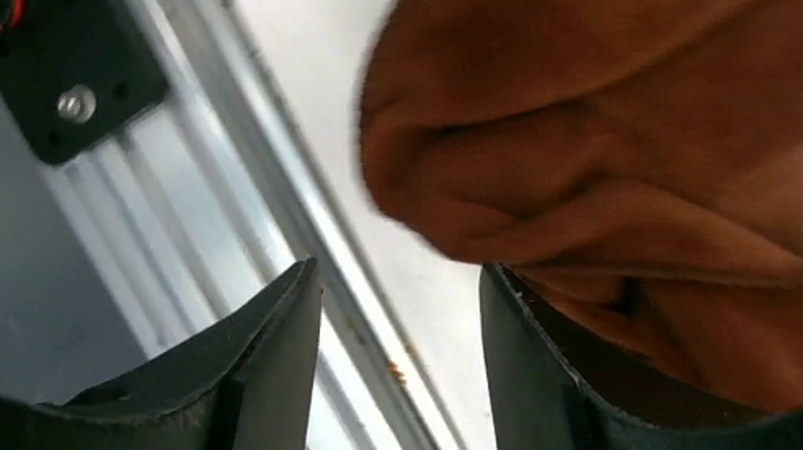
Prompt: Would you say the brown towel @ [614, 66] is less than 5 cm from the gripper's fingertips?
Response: no

